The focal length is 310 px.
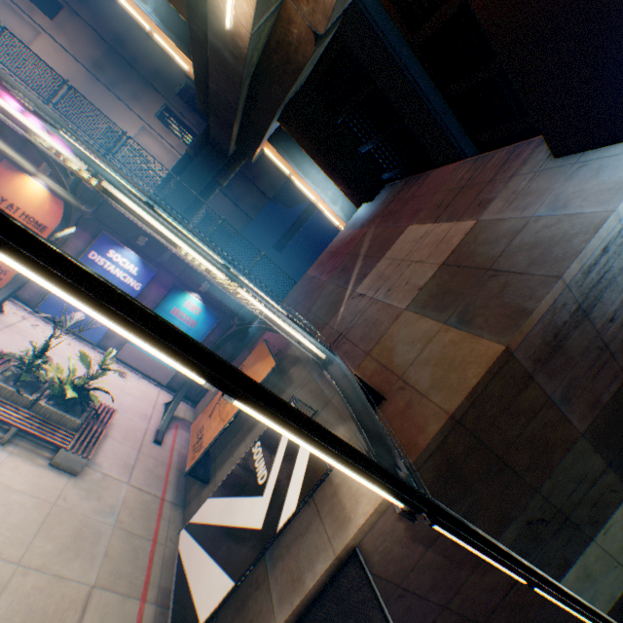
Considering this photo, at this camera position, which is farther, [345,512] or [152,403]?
[152,403]

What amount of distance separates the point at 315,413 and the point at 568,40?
8934mm

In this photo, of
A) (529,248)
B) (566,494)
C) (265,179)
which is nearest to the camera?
(529,248)

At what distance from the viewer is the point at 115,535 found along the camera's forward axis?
778 cm

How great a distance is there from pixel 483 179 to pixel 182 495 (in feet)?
45.3

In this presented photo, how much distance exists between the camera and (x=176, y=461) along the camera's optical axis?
38.2ft

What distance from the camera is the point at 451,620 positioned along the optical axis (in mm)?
6496

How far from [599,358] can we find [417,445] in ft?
13.5

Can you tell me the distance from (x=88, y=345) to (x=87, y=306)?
1508 centimetres

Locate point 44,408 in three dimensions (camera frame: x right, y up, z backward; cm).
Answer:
(-726, -263, -846)

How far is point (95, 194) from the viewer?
12.9m

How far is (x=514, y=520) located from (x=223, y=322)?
13158 millimetres

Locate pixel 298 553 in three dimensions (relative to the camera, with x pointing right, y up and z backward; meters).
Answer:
(-0.24, -4.45, -5.73)

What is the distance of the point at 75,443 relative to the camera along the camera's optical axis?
923cm

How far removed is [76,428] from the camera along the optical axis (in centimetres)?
883

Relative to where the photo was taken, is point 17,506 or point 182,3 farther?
point 182,3

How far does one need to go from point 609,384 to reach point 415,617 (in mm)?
6088

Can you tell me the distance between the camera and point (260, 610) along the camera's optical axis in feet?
18.3

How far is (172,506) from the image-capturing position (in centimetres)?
977

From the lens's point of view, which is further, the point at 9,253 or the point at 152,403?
the point at 152,403

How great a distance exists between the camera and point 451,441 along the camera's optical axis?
537cm

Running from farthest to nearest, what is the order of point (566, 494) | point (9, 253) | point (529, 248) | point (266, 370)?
point (266, 370) > point (566, 494) > point (529, 248) > point (9, 253)

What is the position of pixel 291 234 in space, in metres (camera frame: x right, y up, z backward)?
(-3.93, 15.25, -61.38)
